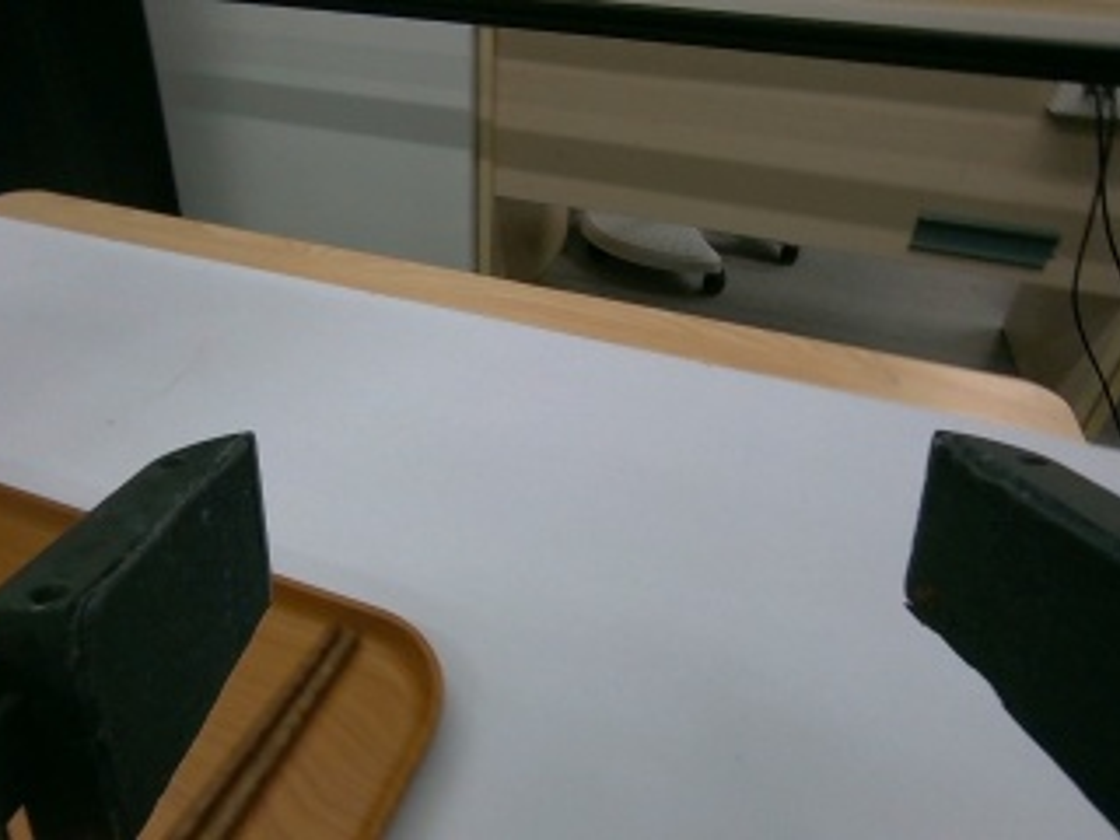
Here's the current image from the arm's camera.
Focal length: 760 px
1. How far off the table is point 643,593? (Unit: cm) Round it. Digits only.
0
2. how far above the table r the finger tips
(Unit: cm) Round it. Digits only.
13
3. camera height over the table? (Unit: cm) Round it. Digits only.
20
